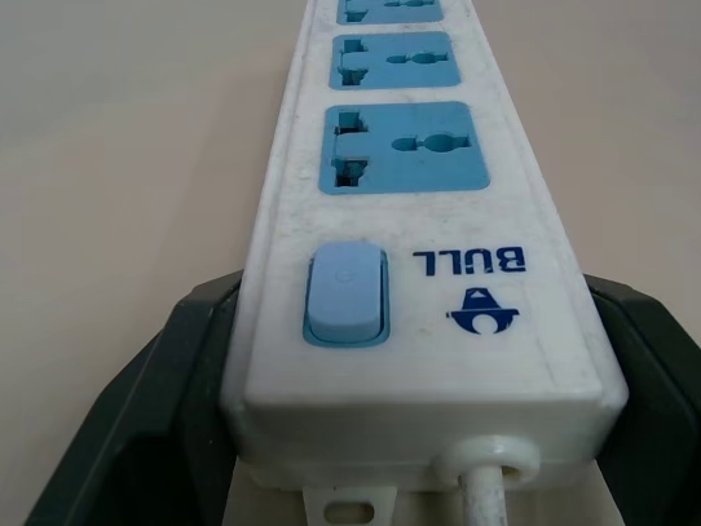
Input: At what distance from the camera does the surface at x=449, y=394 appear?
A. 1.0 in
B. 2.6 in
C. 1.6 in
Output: B
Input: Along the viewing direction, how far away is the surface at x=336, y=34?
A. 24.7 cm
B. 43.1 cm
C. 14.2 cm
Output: C
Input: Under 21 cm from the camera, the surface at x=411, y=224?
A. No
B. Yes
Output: B
